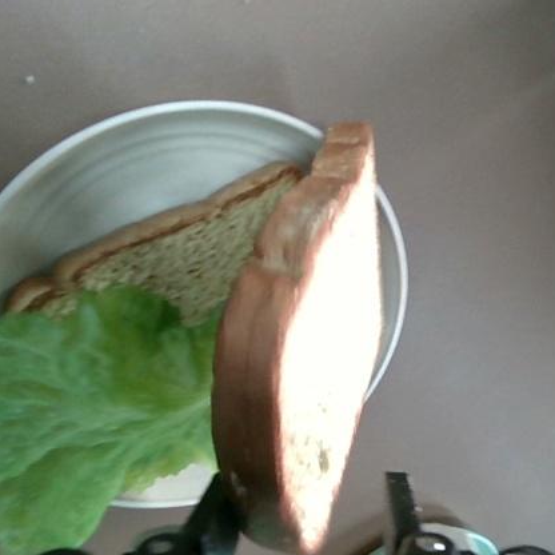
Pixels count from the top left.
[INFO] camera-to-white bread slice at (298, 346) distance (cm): 12.1
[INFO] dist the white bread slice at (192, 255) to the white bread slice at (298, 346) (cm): 12.0
